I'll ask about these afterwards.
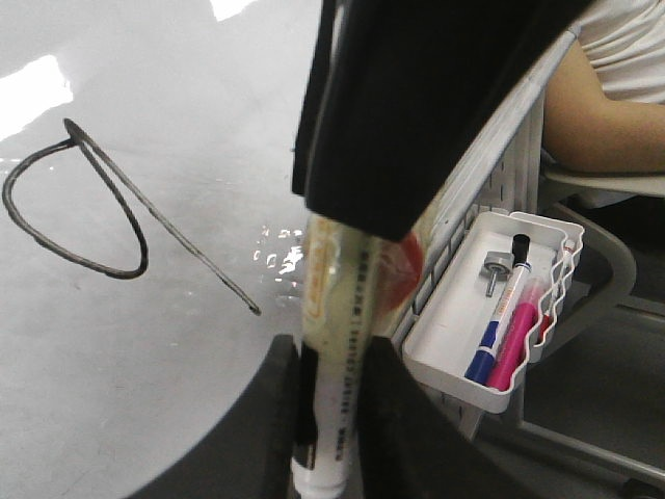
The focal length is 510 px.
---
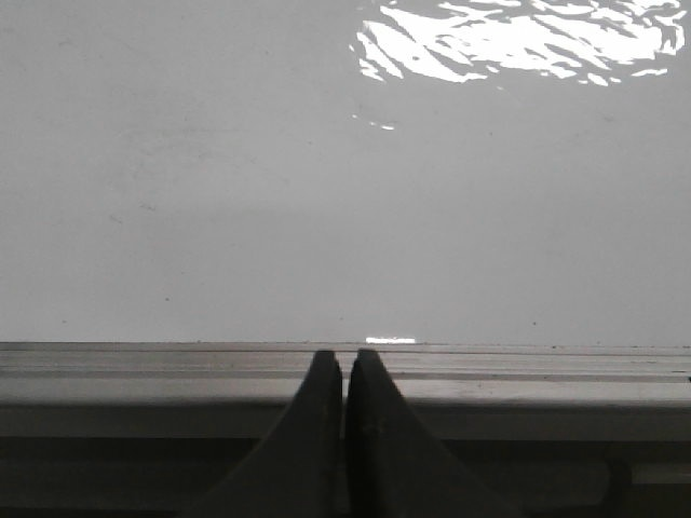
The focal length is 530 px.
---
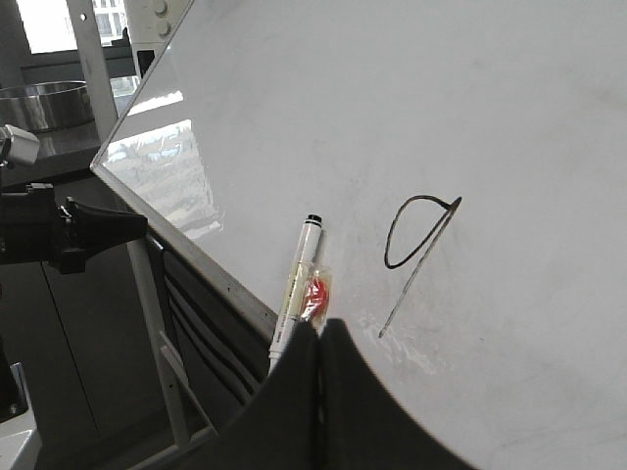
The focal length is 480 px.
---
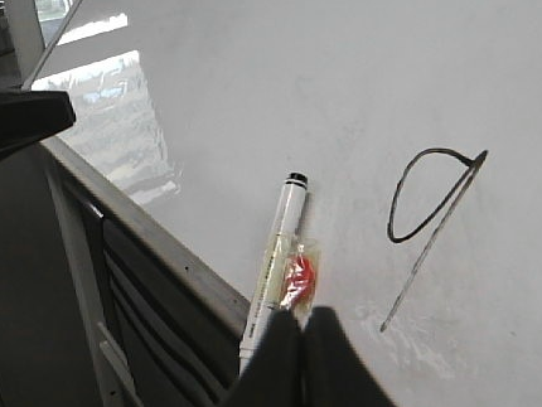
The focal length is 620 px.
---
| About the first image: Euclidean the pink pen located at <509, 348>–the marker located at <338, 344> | 34.3 cm |
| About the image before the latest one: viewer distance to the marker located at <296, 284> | 37.3 cm |
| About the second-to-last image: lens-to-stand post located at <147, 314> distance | 104.1 cm |
